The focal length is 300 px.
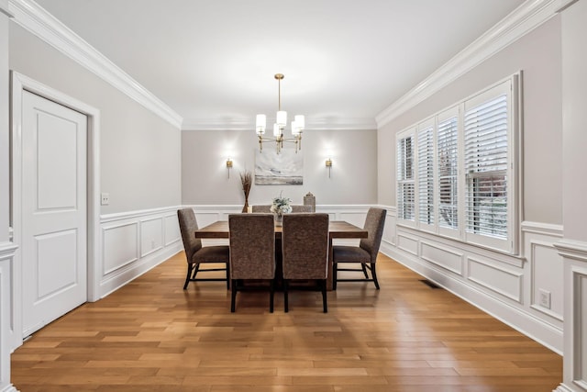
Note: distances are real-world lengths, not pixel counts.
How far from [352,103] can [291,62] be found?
70.4 inches

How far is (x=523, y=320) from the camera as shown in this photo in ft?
7.91

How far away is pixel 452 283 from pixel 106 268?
386 cm

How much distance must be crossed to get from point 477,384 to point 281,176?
14.7 ft

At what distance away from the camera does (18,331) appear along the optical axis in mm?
2195

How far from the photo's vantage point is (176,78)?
3.73 metres

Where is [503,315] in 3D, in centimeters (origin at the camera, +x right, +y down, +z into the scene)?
(182, 104, 262)

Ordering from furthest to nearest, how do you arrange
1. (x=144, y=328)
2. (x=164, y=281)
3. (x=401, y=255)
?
1. (x=401, y=255)
2. (x=164, y=281)
3. (x=144, y=328)

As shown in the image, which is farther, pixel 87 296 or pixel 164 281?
pixel 164 281

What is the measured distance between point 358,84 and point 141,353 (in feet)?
12.1

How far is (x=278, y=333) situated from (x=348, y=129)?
4.37m

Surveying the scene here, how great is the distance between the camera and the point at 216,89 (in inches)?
162

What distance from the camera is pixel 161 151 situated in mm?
4891

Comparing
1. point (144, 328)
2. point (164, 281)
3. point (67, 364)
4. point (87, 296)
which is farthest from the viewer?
point (164, 281)

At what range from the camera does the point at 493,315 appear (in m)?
2.72

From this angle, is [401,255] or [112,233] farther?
[401,255]

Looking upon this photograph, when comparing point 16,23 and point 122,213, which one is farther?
point 122,213

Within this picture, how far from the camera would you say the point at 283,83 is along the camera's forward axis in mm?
3842

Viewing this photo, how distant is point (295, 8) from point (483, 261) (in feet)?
9.11

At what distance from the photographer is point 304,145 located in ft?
19.2

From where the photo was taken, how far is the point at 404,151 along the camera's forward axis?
4680 mm

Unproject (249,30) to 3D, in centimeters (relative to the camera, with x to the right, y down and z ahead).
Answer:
(-39, -143, 261)

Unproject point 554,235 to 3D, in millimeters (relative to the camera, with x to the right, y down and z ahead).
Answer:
(1846, 279, 2127)
